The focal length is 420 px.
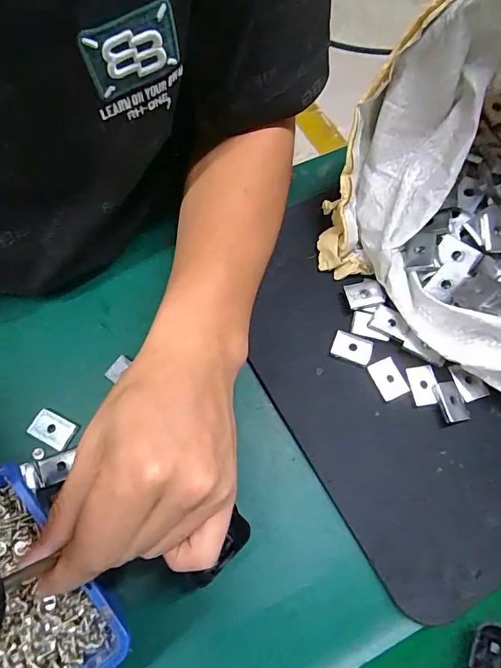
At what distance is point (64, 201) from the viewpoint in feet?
0.833

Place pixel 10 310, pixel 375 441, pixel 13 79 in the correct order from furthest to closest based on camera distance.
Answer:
pixel 10 310
pixel 375 441
pixel 13 79

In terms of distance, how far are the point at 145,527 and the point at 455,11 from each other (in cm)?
29.5

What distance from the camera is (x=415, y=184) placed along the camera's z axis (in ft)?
0.961

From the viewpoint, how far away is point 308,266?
344 mm

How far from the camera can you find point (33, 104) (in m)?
0.198

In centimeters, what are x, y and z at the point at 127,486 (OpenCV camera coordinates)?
(-4.8, 5.9, 16.4)

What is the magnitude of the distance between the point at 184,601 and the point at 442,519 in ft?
0.579

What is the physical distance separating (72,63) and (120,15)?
0.029m

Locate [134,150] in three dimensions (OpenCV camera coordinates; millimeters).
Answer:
(-68, -108, 248)

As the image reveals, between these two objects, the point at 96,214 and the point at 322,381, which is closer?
the point at 96,214

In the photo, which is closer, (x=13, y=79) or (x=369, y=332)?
(x=13, y=79)

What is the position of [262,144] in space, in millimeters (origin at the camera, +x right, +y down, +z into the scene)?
(8, -128, 287)

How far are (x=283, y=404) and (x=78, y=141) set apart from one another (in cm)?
20.7

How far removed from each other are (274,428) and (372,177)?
0.201 m

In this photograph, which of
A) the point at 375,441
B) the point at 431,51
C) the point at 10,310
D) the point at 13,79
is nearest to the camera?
the point at 13,79

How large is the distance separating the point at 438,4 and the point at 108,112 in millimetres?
195

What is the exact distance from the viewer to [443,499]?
0.279 metres

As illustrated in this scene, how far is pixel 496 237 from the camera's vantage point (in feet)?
0.959

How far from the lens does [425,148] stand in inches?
11.34

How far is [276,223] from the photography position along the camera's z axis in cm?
29.4

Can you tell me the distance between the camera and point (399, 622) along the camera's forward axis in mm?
253

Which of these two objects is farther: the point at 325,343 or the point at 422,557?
the point at 325,343
